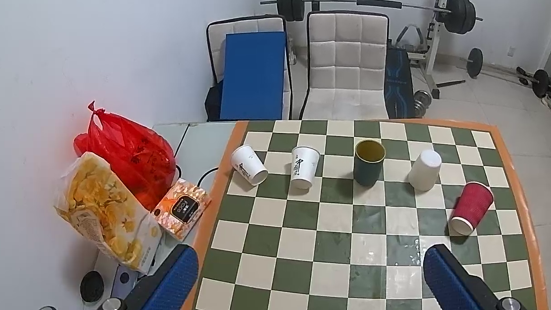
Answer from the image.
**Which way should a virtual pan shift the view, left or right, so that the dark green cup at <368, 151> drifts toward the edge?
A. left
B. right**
A

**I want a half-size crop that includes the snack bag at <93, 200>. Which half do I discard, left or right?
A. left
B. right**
B

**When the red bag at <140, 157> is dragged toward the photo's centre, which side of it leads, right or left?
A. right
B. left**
A

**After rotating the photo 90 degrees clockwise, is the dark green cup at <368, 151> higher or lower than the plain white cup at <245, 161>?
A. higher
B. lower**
B

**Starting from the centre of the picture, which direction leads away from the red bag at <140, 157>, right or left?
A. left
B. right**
B

